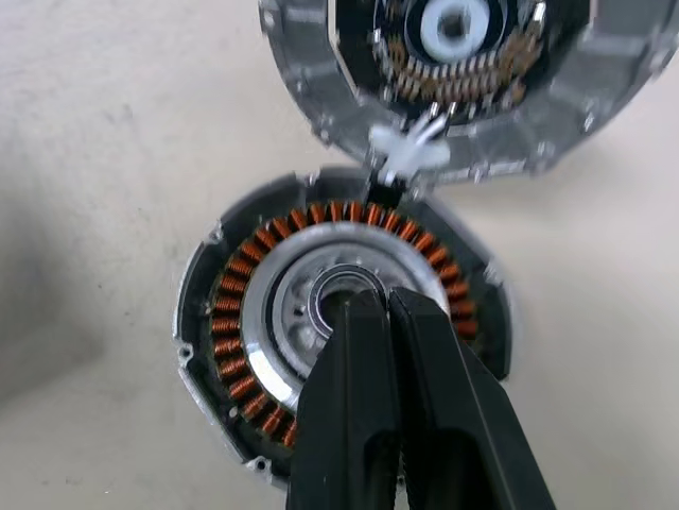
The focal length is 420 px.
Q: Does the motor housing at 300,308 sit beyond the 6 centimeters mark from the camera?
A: Yes.
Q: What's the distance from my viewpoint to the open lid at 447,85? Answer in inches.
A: About 4.5 inches.
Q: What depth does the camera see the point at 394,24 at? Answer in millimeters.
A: 105 millimeters from the camera.
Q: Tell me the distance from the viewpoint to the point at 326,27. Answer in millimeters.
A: Approximately 105 millimeters.
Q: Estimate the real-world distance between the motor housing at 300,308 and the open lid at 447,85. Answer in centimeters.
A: 7.3 centimeters
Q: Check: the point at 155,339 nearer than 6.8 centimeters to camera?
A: No.
